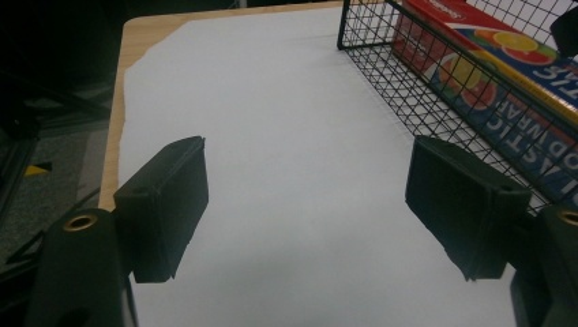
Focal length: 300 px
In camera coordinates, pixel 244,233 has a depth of 17 centimetres.
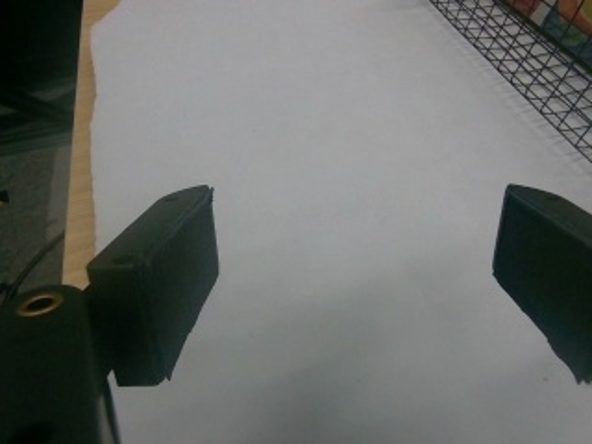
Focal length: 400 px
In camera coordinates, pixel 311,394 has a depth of 12 centimetres.
